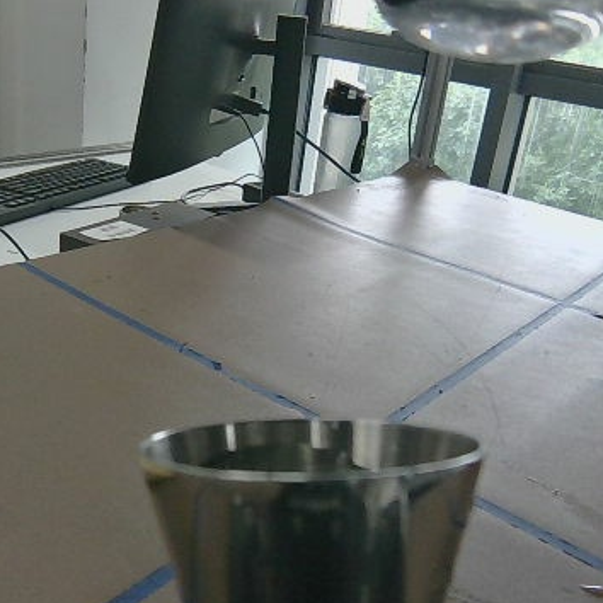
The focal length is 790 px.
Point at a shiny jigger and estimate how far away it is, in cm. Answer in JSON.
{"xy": [312, 532], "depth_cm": 9.2}
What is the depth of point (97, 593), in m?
0.39
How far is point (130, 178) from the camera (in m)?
0.94
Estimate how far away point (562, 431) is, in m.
0.58
